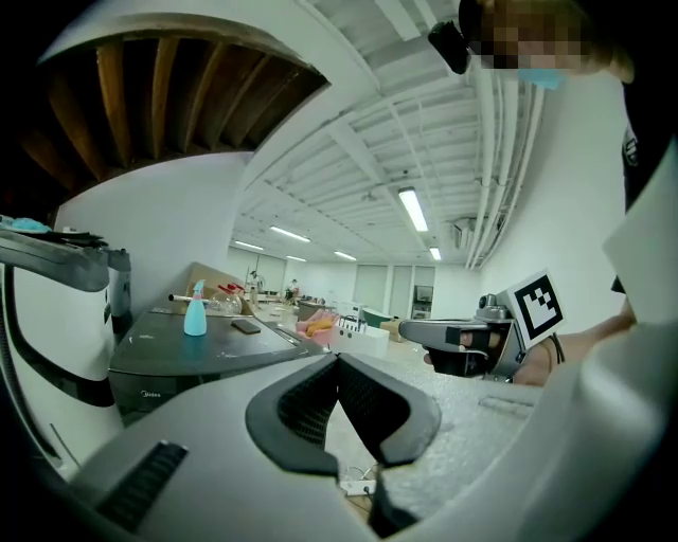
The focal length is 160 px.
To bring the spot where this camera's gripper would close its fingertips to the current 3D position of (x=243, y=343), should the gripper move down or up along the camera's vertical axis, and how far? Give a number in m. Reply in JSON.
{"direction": "down", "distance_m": 0.210}

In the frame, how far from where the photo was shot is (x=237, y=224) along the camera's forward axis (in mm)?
4626

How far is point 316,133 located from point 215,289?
5.901ft

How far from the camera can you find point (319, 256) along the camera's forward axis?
6.054 m

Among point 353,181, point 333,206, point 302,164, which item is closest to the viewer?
point 302,164

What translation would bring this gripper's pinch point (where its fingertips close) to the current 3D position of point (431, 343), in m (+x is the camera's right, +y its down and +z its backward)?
(0.090, 0.022, -0.034)

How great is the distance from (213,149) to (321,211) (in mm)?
2448

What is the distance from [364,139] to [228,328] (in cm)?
205.5

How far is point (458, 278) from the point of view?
178.44 inches

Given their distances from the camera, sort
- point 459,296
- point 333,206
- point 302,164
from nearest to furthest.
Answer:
point 302,164 → point 333,206 → point 459,296

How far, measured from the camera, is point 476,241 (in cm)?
252.2

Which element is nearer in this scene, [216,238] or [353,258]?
[216,238]

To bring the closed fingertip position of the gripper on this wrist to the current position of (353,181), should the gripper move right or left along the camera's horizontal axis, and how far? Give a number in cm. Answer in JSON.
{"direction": "right", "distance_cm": 23.2}

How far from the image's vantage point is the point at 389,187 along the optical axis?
193.4 centimetres

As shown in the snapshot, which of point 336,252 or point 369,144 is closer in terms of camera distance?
point 369,144

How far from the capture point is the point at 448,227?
291.7cm

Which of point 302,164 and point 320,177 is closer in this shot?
point 302,164

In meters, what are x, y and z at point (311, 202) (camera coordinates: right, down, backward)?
(-0.526, -1.428, -3.075)

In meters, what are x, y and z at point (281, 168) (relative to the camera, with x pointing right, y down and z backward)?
(-0.851, -1.565, -2.074)

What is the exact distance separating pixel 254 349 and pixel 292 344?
0.159 meters

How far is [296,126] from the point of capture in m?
1.094

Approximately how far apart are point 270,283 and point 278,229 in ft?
9.518

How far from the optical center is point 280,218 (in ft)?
13.214

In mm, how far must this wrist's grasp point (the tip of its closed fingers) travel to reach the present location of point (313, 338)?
2942

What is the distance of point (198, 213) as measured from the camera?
4.214 ft

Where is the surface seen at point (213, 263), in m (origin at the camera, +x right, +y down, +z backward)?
(-1.413, -0.103, -1.535)

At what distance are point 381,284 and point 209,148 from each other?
568.5 centimetres
